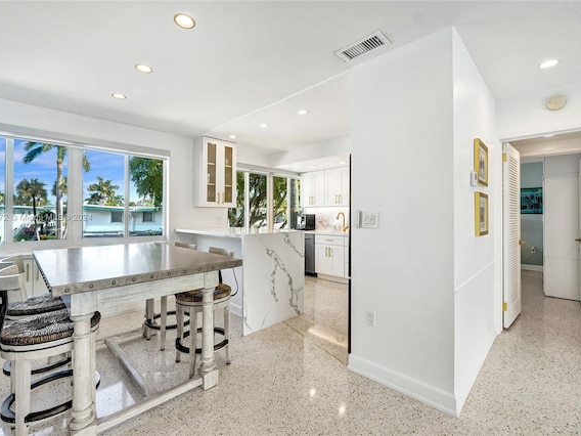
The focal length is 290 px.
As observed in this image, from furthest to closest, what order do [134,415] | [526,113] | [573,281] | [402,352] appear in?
[573,281] → [526,113] → [402,352] → [134,415]

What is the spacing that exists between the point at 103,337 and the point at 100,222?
1592mm

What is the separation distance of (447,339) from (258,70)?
2490mm

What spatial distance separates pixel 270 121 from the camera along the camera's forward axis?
12.5 feet

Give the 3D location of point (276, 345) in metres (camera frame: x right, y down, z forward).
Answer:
(-0.13, 1.23, 2.82)

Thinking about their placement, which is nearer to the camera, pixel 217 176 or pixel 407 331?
pixel 407 331

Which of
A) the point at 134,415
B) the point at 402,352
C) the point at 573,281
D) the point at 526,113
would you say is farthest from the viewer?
the point at 573,281

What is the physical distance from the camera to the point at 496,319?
3.10m

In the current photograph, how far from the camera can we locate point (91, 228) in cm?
380

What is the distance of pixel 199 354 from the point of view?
2442 mm

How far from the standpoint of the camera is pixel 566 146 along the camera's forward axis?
11.1 ft

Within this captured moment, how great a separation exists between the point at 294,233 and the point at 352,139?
1.58m

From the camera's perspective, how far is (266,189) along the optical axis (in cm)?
604

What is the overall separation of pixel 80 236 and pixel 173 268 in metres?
2.65

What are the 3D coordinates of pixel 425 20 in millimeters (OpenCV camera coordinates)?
(843, -1235, 1841)

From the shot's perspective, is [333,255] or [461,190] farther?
[333,255]

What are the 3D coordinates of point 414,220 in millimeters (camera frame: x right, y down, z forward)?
(864, 18, 2042)

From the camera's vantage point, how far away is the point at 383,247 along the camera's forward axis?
2.20 metres

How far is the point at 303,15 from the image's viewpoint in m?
1.81

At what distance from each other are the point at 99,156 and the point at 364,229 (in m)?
3.62

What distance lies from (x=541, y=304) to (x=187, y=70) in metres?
5.31

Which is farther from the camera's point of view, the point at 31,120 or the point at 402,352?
the point at 31,120

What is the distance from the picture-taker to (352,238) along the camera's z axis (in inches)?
94.8
